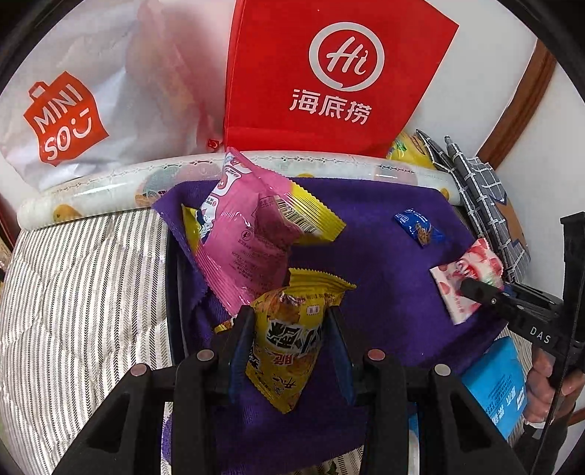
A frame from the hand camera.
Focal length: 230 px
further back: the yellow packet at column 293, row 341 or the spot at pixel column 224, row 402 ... the yellow packet at column 293, row 341
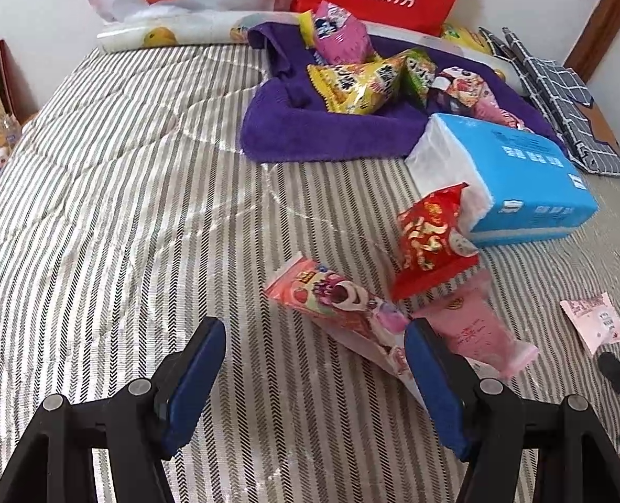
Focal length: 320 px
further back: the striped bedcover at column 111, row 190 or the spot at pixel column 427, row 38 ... the spot at pixel column 427, row 38
